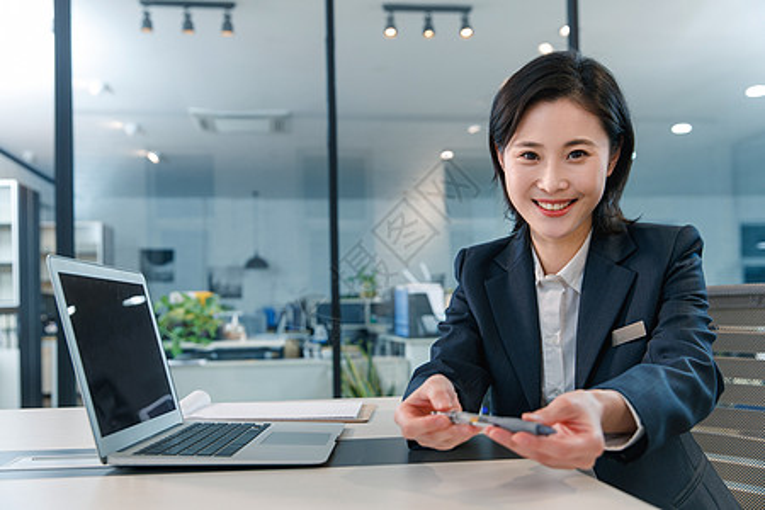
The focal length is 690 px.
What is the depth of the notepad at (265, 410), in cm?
139.2
